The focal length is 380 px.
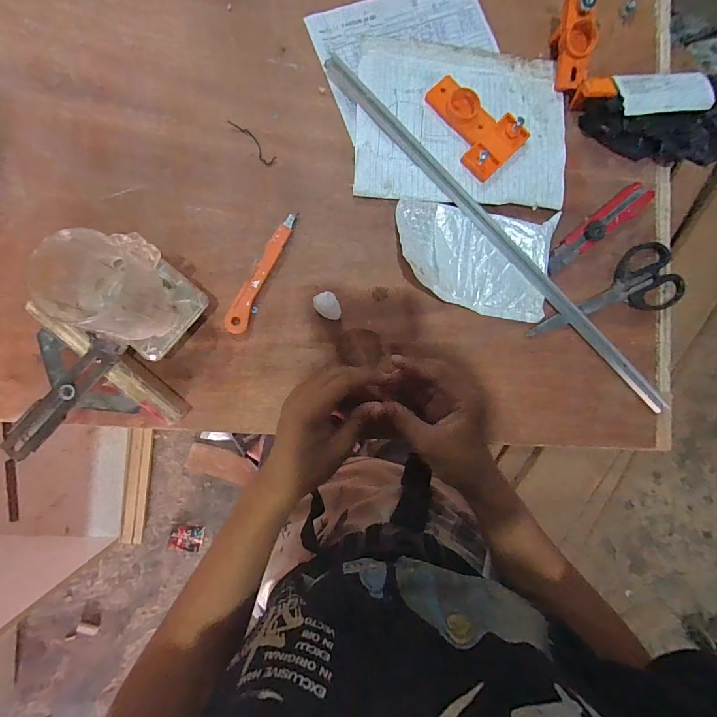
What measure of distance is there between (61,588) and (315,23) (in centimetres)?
163.5

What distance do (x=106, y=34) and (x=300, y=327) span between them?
0.380 meters

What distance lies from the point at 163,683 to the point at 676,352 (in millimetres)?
1800

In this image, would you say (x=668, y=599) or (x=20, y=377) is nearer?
(x=20, y=377)

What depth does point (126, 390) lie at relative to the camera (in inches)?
14.06

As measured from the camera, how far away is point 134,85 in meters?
0.406

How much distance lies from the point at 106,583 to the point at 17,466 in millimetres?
472

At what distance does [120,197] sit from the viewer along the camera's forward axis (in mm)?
395

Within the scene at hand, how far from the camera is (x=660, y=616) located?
1.374 m

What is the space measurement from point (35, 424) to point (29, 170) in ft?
0.859

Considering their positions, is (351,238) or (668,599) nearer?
(351,238)

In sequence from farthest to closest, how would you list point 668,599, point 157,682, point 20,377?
point 668,599, point 20,377, point 157,682

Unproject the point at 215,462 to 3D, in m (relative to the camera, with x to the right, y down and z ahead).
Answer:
(-0.480, 0.349, 1.258)

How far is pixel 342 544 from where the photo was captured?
39.6 centimetres

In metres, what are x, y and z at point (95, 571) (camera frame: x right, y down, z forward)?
(-0.852, 0.690, 1.215)

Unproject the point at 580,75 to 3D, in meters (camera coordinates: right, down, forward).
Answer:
(0.257, -0.329, 0.436)

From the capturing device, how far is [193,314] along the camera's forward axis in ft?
1.181

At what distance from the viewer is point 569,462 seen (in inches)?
50.69

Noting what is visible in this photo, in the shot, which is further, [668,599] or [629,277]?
[668,599]

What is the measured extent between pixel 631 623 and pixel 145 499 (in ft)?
5.864

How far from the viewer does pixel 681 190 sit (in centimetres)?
130.8

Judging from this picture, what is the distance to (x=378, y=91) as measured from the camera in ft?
1.375

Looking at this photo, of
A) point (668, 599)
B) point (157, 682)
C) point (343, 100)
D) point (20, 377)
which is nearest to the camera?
point (157, 682)
